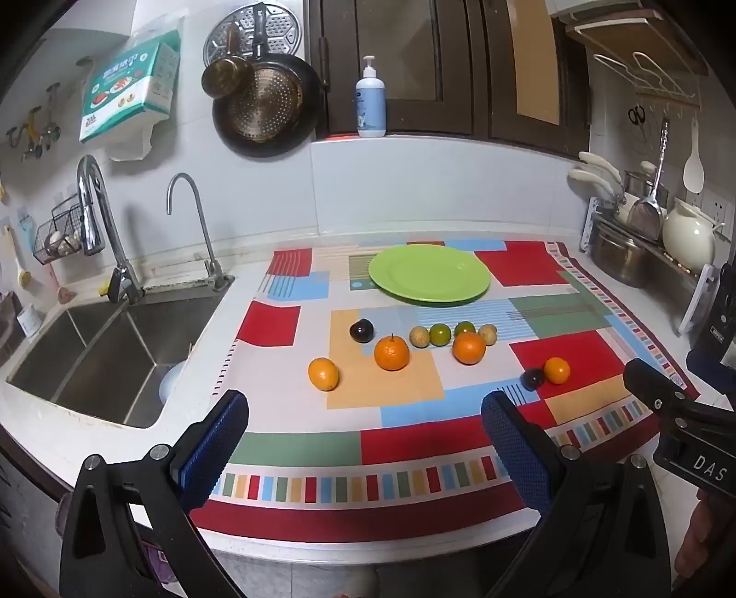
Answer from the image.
what depth is the patchwork cloth at pixel (415, 442) at
In mm, please. No need to be exact. -> Around 244 mm
Give me the depth of the empty green plate at pixel (429, 275). In mm, please. No need to be exact. -> Around 500 mm
For the point at (484, 146) and the point at (366, 531), whose distance to the camera is larger? -> The point at (484, 146)
What's the depth of the point at (202, 406) in this frame (mm)? No need to be exact. -> Around 276 mm
